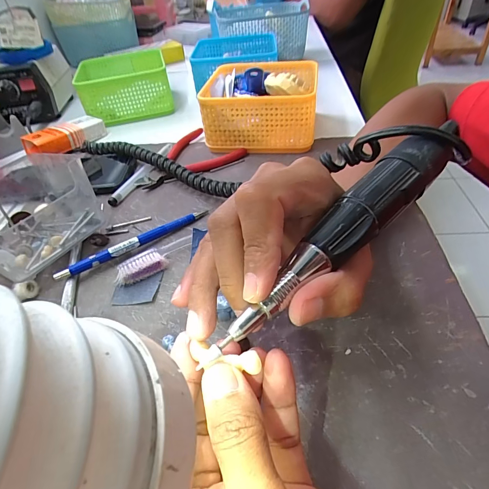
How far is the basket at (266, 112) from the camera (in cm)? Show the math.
Edge pixels: (197, 100), (316, 100)
Real size parallel to the image plane ≈ 14.9 cm
Size in the image = 316 - 197 = 119 px
Focal length ≈ 340 px
Depth = focal length × real size / size in the image = 340 × 14.9 / 119 = 42.6 cm
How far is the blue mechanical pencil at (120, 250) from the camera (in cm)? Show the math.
Edge pixels: (53, 278), (206, 211)
Real size parallel to the image plane ≈ 14.1 cm
Size in the image = √((206 - 53)² + (278 - 211)²) = 167 px
Depth = focal length × real size / size in the image = 340 × 14.1 / 167 = 28.7 cm
